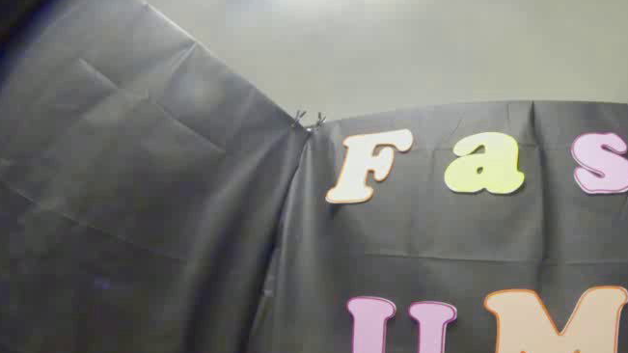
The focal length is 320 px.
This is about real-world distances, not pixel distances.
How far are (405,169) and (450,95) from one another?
5.268 feet

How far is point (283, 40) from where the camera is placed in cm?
214.1

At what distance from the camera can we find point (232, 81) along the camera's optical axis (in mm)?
1088

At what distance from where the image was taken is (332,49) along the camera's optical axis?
2.14 m

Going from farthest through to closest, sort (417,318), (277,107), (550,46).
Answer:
(550,46)
(277,107)
(417,318)

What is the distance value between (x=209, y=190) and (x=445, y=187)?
67.9cm

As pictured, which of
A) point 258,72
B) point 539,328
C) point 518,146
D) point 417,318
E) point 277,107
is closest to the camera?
point 539,328

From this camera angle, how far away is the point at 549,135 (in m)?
0.73

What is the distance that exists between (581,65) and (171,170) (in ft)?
8.08

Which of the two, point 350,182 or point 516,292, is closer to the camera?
point 516,292

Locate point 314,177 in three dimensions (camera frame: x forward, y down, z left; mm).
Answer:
(1121, 5, 1)

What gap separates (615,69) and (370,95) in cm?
190.0

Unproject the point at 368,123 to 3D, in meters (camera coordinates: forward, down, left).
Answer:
(1.175, -0.229, -0.193)

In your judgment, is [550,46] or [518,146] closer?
[518,146]

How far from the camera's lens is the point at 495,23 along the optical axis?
1.61m

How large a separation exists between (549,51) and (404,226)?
1919 mm

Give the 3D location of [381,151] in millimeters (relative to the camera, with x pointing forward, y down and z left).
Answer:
(1031, -95, -217)

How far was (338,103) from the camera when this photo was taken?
8.339 feet

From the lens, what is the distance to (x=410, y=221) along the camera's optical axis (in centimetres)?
80.0

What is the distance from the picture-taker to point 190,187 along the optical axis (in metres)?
0.87

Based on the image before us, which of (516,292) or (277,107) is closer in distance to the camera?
(516,292)

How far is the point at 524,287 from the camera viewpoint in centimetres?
53.1

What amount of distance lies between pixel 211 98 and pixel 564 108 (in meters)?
1.13
